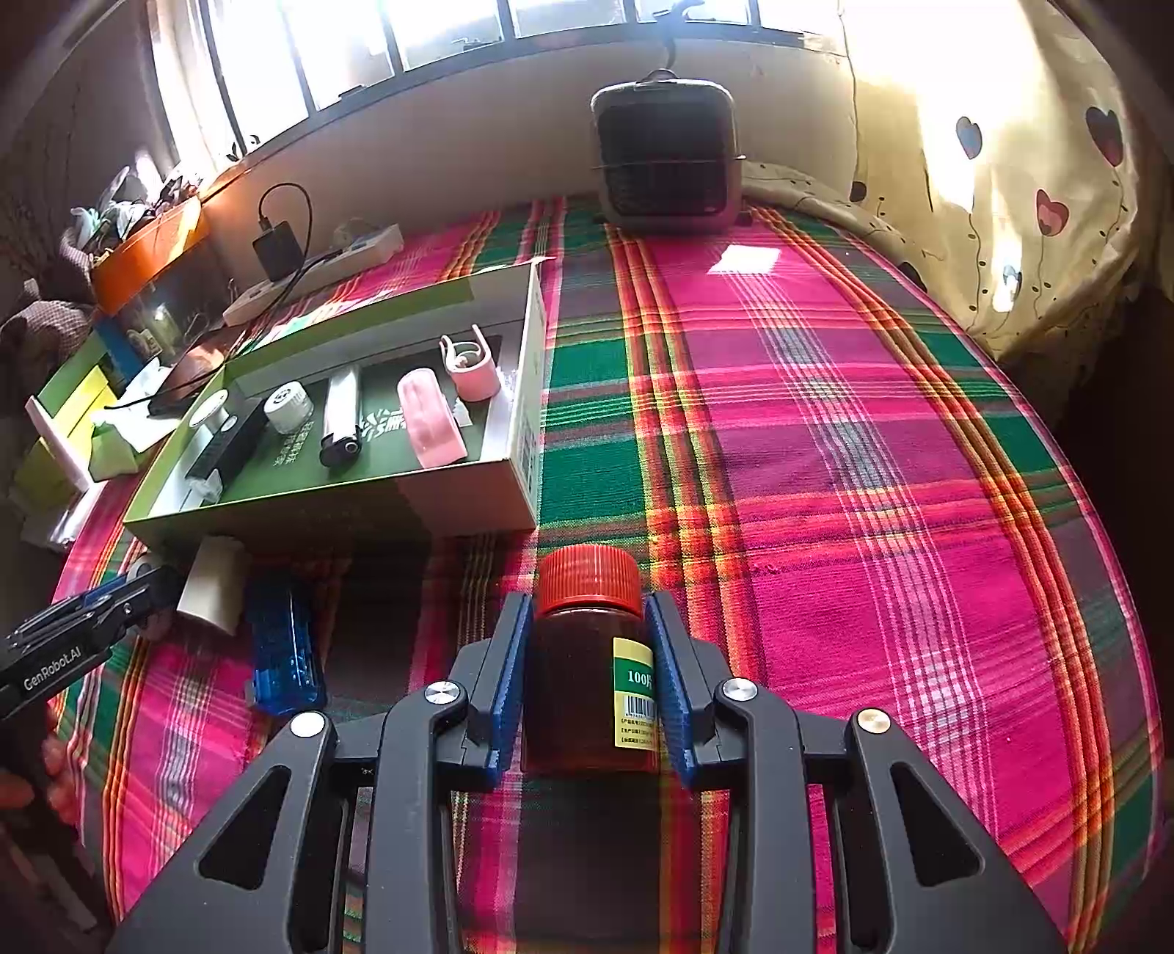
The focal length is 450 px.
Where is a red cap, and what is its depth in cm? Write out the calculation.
Location: (585, 574)
Edges: (538, 580), (639, 580)
Size in pixels = 639 - 538 = 101 px
True size: about 2.6 cm
Distance from the camera = focal length * true size / size in pixels = 450 * 2.6 / 101 = 11.6 cm
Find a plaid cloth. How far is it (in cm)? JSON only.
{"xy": [850, 505], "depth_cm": 14.0}
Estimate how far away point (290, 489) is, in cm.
19.0
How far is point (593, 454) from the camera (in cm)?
17.3
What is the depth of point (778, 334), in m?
0.210
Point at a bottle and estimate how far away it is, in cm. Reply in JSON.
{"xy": [588, 704], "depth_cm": 9.0}
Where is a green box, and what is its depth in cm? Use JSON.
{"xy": [283, 505], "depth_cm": 13.9}
